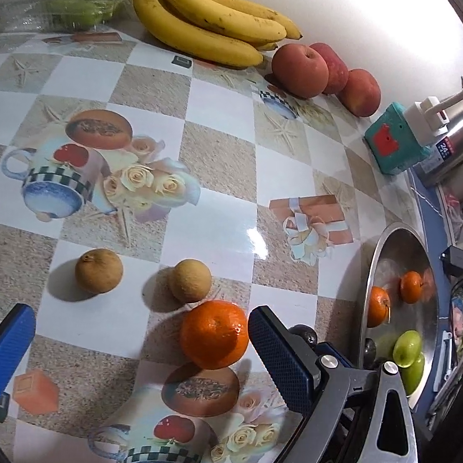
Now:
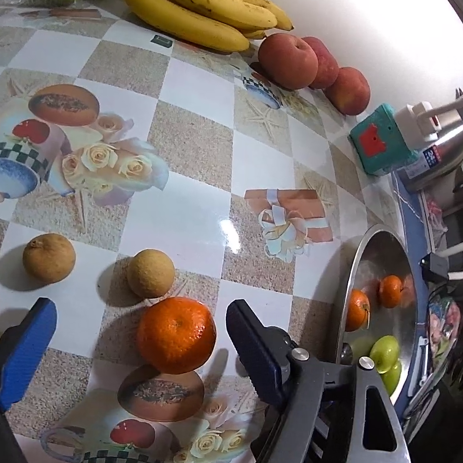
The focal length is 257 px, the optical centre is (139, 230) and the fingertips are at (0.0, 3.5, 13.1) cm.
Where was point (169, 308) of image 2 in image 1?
[208, 309]
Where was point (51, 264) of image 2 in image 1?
[103, 276]
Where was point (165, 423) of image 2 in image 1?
[204, 418]
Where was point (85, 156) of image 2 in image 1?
[124, 177]
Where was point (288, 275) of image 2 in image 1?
[313, 277]
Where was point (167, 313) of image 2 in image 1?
[207, 314]
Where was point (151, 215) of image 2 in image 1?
[187, 228]
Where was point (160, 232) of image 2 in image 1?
[196, 244]
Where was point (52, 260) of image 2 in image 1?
[104, 272]
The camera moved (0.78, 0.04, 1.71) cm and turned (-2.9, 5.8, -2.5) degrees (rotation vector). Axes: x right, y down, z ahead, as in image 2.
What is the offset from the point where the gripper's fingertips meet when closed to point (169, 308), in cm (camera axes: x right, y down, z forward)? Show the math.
Match in image 1: (208, 309)
Lens distortion: too large to triangulate
Estimated depth ≈ 11.6 cm
Right of the camera = (x - centre x) * depth / focal length = (169 - 139) * 11.6 / 257 = 1.4 cm
Down from the camera = (y - centre y) * depth / focal length = (308 - 230) * 11.6 / 257 = 3.5 cm
From the fingertips = (right, down, depth) - fingertips = (1.4, 3.5, 11.6) - (0.0, 3.5, 13.1) = (1.4, 0.0, -1.5) cm
Between the fingers? yes
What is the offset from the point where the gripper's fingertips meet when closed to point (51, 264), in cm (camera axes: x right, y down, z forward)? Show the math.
Match in image 1: (103, 276)
Lens distortion: too large to triangulate
Estimated depth ≈ 11.4 cm
Right of the camera ≈ -4.1 cm
Down from the camera ≈ 1.6 cm
From the fingertips = (right, down, depth) - fingertips = (-4.1, 1.6, 11.4) - (0.0, 3.5, 13.1) = (-4.1, -1.9, -1.7) cm
Between the fingers? no
